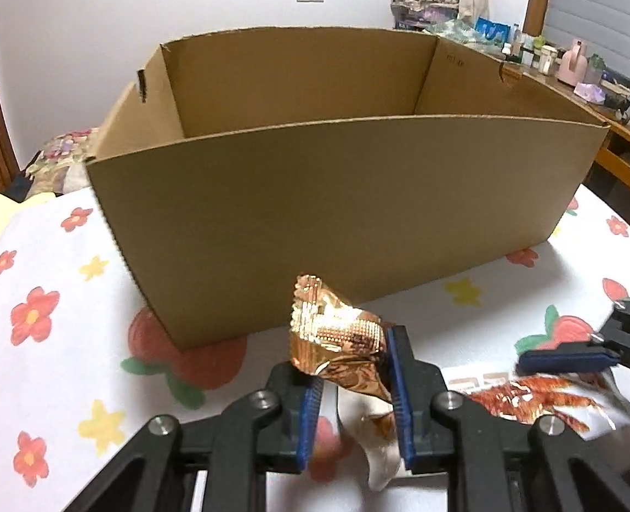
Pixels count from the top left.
- depth check: pixel (x=364, y=346) beyond pixel (x=539, y=407)?
Options: Yes | No
- No
- I want to know how far pixel (x=547, y=437) is from the camera.
Options: 12.3 centimetres | 8.2 centimetres | 5.5 centimetres | 3.7 centimetres
- 5.5 centimetres
- Given 17 centimetres, is pixel (x=278, y=101) nearer the camera than that?
Options: Yes | No
- No
- Determine whether pixel (x=615, y=353) is positioned farther from the camera than pixel (x=535, y=277).
Options: No | Yes
- No
- What's the distance from my viewpoint to pixel (x=464, y=225)?
Options: 32.5 centimetres | 9.8 centimetres | 5.4 centimetres | 17.8 centimetres
- 17.8 centimetres
- In three-dimensional space, how far apart are pixel (x=535, y=277) and pixel (x=547, y=437)?
Options: 20.4 centimetres | 9.8 centimetres
- 20.4 centimetres
- how far between pixel (x=364, y=346) and pixel (x=539, y=407)
Options: 11.3 centimetres | 21.3 centimetres
- 11.3 centimetres
